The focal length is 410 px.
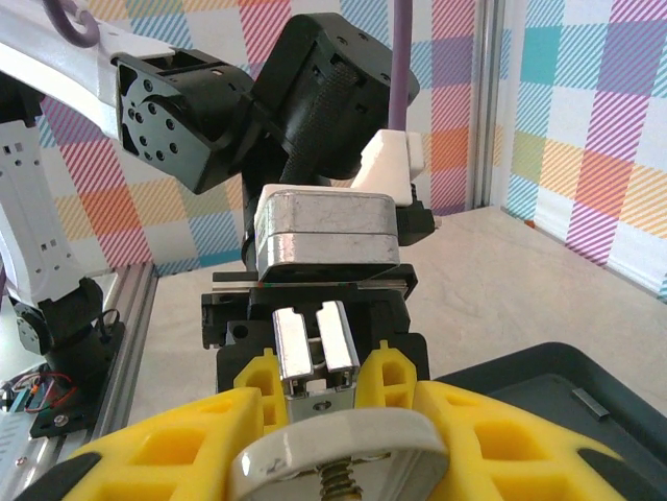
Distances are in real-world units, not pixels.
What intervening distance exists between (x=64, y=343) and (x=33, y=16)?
0.374 meters

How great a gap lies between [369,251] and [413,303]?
0.507 meters

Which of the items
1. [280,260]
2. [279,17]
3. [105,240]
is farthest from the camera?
[105,240]

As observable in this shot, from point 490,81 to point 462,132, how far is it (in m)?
0.109

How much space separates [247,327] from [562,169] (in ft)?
2.315

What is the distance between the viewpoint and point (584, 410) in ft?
1.370

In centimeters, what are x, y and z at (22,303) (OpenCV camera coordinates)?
(-34.4, 5.7, 45.5)

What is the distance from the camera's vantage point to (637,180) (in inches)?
22.34

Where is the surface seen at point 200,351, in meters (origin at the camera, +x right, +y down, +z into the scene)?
(-0.179, 0.138, 0.570)

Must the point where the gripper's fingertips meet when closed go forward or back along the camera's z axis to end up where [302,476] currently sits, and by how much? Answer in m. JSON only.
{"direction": "back", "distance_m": 0.027}

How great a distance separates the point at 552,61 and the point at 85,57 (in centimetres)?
70.3

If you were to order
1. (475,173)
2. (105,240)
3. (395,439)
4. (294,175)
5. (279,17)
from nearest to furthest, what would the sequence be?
(395,439)
(294,175)
(279,17)
(105,240)
(475,173)

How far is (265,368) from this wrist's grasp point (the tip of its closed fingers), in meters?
0.065

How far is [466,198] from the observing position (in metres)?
0.951

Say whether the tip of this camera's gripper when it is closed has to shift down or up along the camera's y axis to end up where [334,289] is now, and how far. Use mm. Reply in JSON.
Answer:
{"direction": "up", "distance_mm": 19}

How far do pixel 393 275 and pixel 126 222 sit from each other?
0.733 metres

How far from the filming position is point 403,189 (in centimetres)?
13.9

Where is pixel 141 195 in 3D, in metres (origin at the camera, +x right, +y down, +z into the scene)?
(-0.355, -0.106, 0.771)

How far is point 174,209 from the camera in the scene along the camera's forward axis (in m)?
0.798

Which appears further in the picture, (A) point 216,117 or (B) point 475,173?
(B) point 475,173

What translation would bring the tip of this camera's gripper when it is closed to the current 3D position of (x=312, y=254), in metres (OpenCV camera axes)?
(-0.007, -0.034, 0.033)

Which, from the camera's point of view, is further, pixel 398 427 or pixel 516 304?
pixel 516 304

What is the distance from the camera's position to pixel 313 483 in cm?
6.8

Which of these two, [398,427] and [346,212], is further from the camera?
[346,212]

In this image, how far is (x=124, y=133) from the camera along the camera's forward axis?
0.251 meters

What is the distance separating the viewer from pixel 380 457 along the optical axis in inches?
2.54

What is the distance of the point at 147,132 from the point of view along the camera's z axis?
237 millimetres
